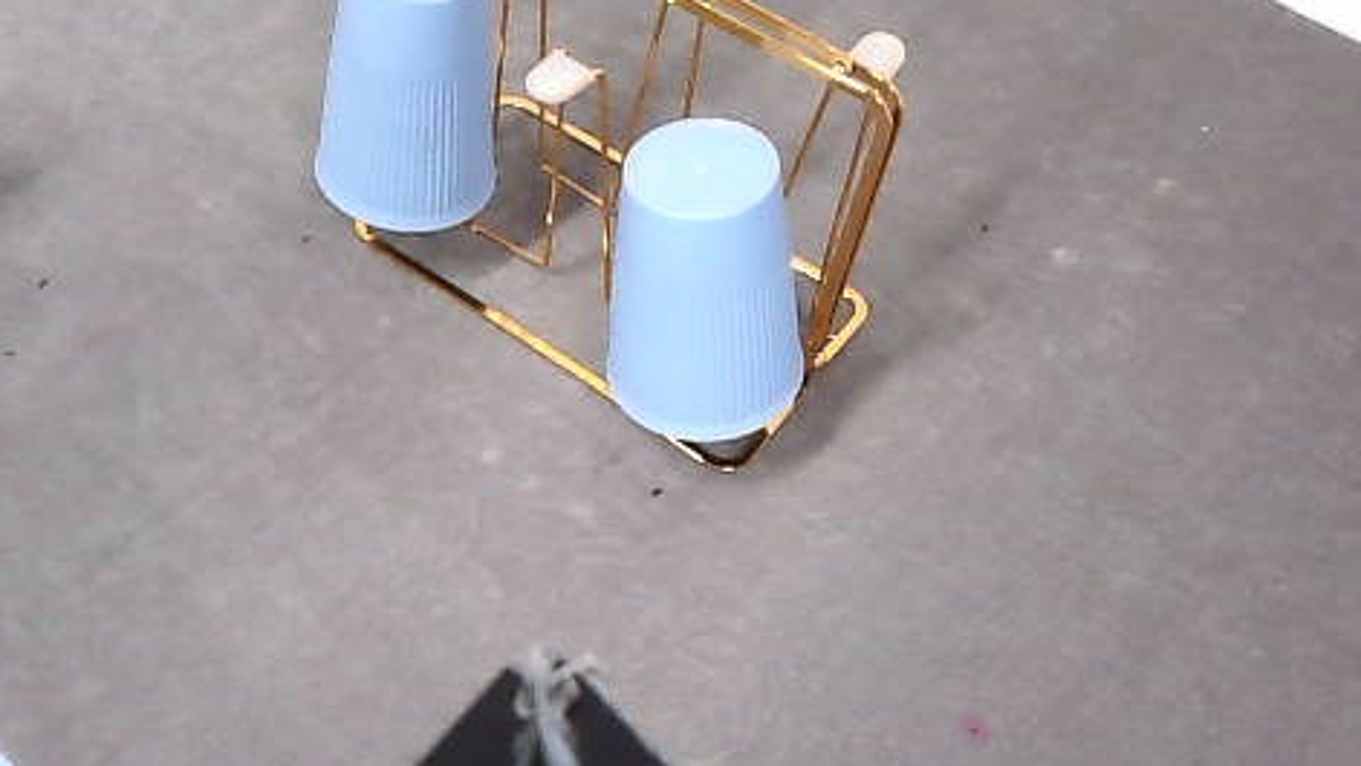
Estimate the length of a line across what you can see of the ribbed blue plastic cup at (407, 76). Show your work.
True span ≈ 6.6 cm
Opposite edges: (327, 76), (492, 76)
Span in pixels = 492 - 327 = 165 px
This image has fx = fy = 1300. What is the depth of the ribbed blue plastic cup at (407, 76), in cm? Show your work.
Distance from the camera = focal length · true span / span in pixels = 1300 · 6.6 / 165 = 52.0 cm
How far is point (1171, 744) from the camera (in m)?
0.51
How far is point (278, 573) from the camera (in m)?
0.53
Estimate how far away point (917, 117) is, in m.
0.69
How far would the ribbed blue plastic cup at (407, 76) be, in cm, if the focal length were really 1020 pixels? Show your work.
Distance from the camera = focal length · true span / span in pixels = 1020 · 6.6 / 165 = 40.8 cm
